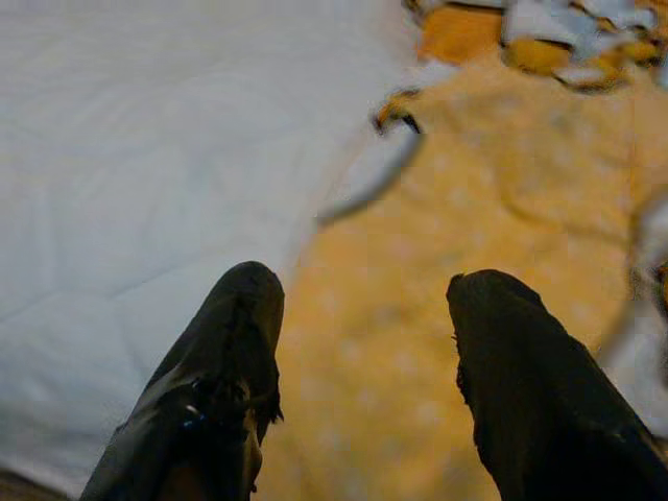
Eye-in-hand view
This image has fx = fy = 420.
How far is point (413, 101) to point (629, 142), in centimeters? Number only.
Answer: 14.9
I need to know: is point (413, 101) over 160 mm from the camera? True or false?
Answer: true
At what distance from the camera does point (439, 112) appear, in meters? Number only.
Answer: 0.302
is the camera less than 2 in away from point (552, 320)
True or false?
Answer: false
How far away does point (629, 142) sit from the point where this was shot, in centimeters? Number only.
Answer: 28.6
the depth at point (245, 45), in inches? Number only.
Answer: 17.0
